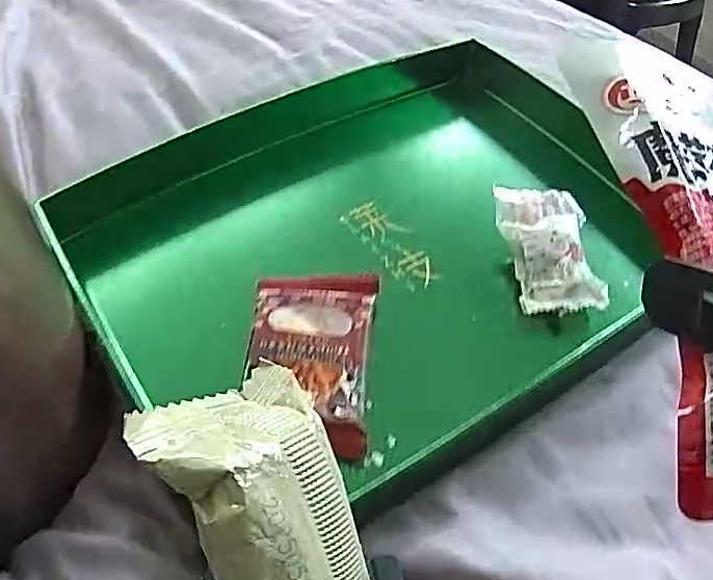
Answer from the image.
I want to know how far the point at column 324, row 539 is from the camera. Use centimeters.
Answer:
9.4 centimeters
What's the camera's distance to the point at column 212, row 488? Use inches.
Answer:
3.4 inches
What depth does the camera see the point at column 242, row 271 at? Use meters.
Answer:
0.306 meters
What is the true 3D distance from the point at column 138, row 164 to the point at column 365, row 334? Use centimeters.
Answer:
15.6 centimeters
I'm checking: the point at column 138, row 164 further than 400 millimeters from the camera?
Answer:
no
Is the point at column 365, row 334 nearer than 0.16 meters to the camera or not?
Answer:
no
